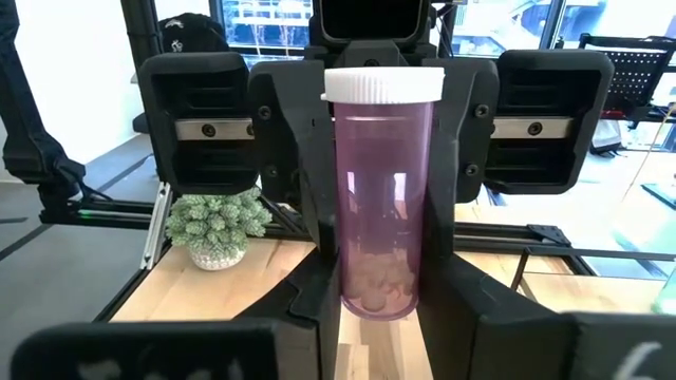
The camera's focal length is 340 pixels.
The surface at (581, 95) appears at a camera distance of 14 cm.
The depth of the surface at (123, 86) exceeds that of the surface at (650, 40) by 119 cm.
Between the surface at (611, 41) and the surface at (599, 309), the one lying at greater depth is the surface at (611, 41).
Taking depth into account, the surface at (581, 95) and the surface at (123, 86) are 376 cm apart.
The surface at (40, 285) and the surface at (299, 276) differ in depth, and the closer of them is the surface at (299, 276).
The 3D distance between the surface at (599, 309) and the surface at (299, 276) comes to 37 cm.
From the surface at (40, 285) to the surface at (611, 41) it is 327 cm.
